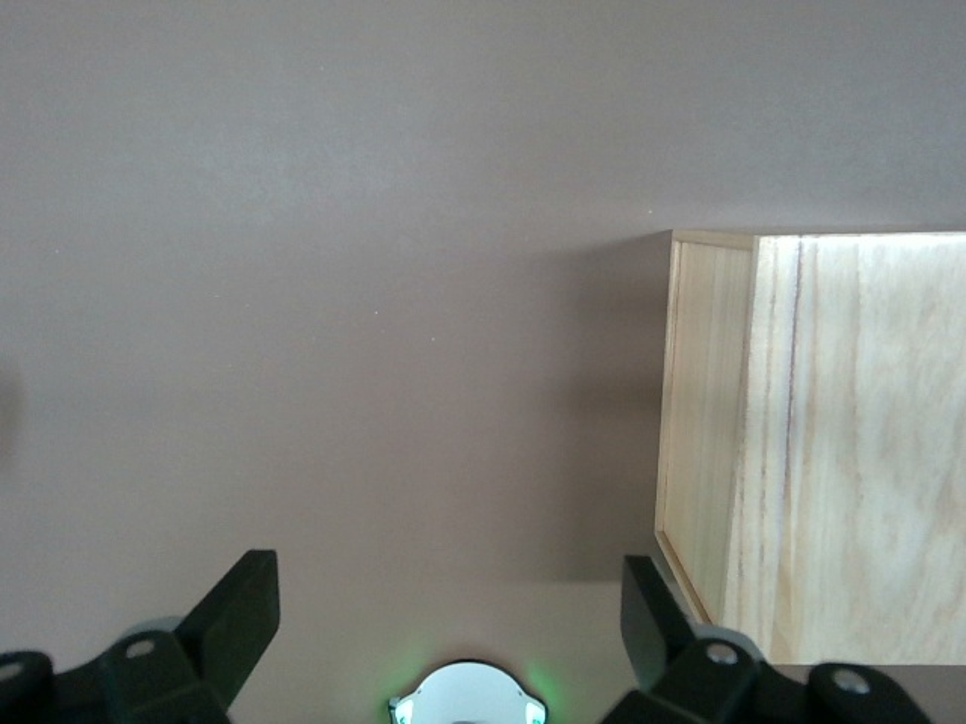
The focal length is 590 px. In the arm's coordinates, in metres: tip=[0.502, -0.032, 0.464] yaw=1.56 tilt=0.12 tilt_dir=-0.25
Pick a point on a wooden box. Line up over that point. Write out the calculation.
Wooden box: at (812, 463)
Spot straight below the gripper: (490, 336)
Gap right in the picture ≈ 0.241 m
Gap up in the picture ≈ -0.067 m
Picture right, in the arm's axes = (cos(yaw), sin(yaw)) = (cos(1.56), sin(1.56)) = (0.011, 1.000)
Picture up, in the arm's axes = (-sin(yaw), cos(yaw)) = (-1.000, 0.011)
Move = gap right × picture right + gap up × picture up = 0.241 × (0.011, 1.000) + (-0.067) × (-1.000, 0.011) = (0.070, 0.240) m
New position = tip + move = (0.502, -0.032) + (0.070, 0.240) = (0.572, 0.208) m
Length of the move = √(0.070² + 0.240²) = 0.250 m
Lined up to begin with (within 0.02 m)? 0.250 ≥ 0.02, so no
